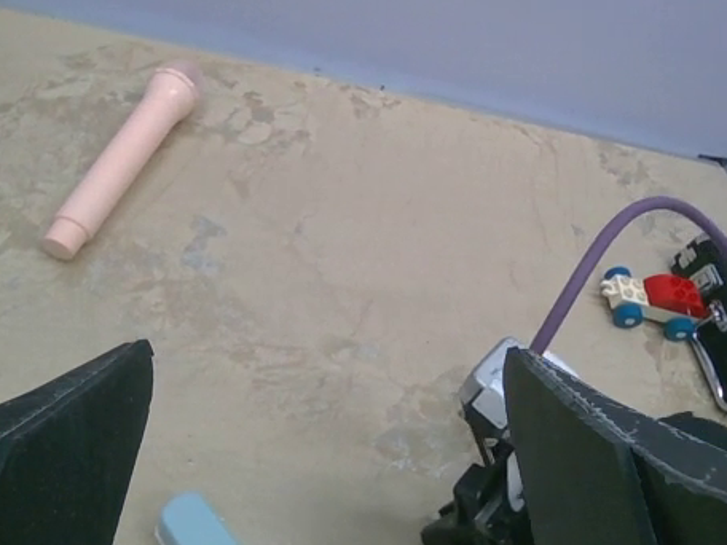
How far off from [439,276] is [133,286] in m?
0.274

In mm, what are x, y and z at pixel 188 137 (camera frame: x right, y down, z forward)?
(-165, -128, 584)

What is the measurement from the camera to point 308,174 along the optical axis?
610 millimetres

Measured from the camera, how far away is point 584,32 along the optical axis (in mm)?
736

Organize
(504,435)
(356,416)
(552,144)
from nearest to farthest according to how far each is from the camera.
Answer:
1. (504,435)
2. (356,416)
3. (552,144)

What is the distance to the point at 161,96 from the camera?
548mm

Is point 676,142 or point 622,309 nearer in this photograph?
point 622,309

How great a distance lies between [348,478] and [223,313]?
0.158 metres

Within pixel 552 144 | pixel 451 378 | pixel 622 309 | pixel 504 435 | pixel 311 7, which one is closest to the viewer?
pixel 504 435

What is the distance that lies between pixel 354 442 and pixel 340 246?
0.184 meters

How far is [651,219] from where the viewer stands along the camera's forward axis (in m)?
0.772

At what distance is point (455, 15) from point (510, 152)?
173 millimetres

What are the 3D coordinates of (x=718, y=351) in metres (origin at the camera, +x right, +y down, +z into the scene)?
(0.363, 0.081, 0.633)

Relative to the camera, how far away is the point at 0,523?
0.085m

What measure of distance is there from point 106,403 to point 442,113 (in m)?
0.683

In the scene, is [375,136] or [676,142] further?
[676,142]

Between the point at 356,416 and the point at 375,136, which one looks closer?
the point at 356,416

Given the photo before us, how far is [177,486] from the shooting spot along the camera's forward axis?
1.325ft

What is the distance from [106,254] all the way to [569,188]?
53.1 cm

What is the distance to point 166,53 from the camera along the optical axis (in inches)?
25.31

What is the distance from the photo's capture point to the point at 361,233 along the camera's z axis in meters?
0.589

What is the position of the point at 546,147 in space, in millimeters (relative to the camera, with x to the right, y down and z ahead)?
(232, -159, 784)

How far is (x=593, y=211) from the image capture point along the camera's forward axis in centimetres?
73.9
